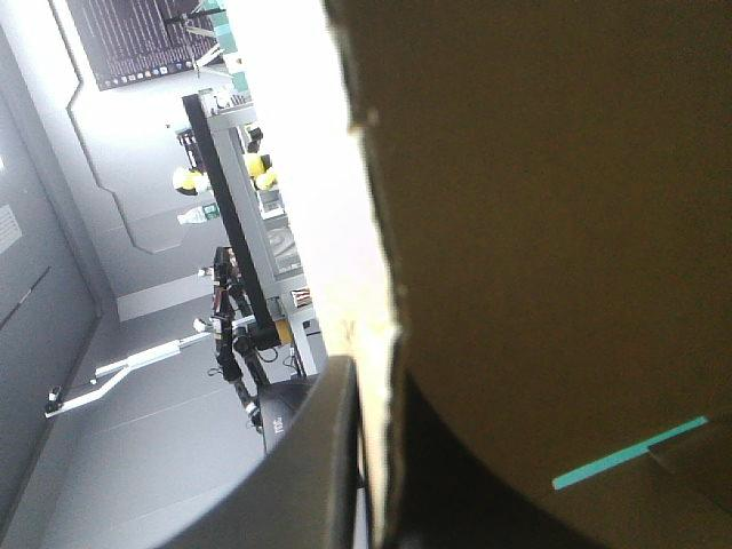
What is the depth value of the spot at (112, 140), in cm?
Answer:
563.9 cm
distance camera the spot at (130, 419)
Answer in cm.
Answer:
439.5 cm
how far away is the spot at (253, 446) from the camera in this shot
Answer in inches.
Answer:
146.8 in
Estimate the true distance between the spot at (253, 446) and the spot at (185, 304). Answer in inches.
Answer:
115.5 in
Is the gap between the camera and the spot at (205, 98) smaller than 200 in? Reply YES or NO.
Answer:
YES
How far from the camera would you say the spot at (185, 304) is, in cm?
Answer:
630.3 cm
